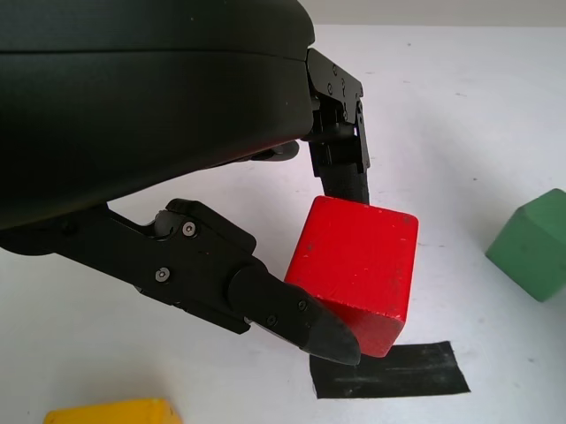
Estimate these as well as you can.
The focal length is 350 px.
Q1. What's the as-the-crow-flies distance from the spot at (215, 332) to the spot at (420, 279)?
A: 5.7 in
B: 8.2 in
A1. A

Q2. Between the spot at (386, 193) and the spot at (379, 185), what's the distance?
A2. 0.4 in

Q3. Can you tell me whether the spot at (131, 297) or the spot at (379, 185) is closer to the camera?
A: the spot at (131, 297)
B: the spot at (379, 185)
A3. A

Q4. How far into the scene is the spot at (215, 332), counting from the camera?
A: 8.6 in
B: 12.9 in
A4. A

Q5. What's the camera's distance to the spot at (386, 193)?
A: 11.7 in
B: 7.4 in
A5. A

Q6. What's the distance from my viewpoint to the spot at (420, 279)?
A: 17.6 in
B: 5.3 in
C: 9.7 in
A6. C

